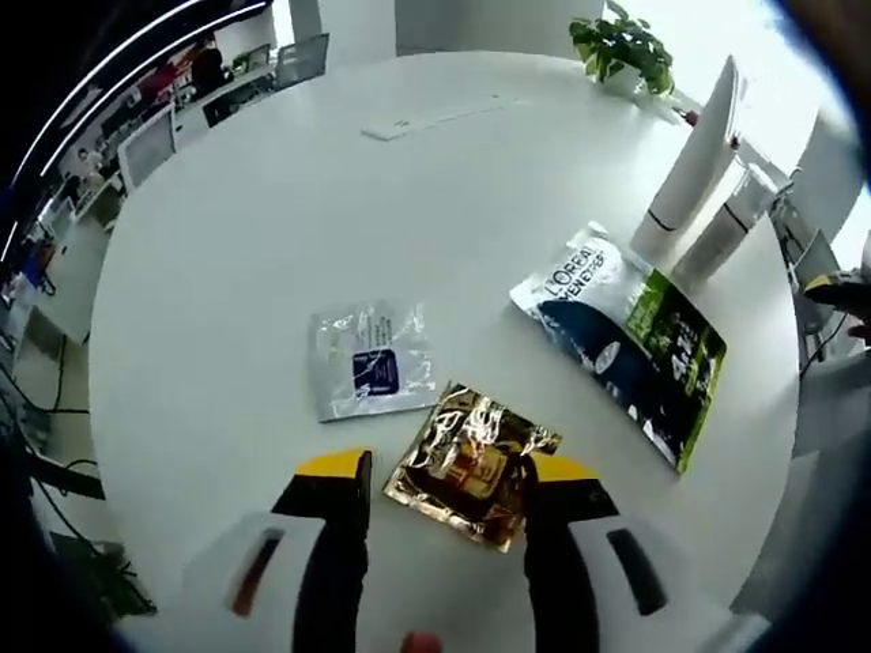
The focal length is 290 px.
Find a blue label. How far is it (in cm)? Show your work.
Location: (370, 362)
Edge pixels: (376, 350), (376, 395)
Size in pixels = 395 - 350 = 45 px
Physical size: about 2.3 cm
Depth = focal length * physical size / size in pixels = 290 * 2.3 / 45 = 14.8 cm
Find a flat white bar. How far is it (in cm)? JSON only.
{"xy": [408, 123], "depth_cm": 27.9}
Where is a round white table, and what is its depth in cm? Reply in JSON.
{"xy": [272, 218], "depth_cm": 19.9}
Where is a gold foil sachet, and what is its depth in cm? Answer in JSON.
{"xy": [470, 463], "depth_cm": 12.0}
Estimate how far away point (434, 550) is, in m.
0.101
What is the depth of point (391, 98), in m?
0.337
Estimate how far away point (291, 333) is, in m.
0.150
